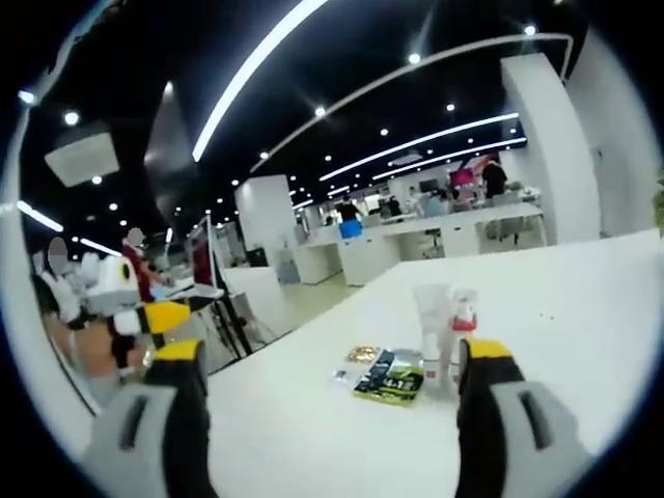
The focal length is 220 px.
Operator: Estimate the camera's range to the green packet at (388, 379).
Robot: 1 foot
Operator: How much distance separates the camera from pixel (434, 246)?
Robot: 12 feet
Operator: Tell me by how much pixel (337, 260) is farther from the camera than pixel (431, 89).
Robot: 5 feet
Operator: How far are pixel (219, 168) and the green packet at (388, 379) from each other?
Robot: 15 feet
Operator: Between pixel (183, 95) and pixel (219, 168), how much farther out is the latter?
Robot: 7 feet
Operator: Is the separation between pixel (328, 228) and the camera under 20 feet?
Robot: yes
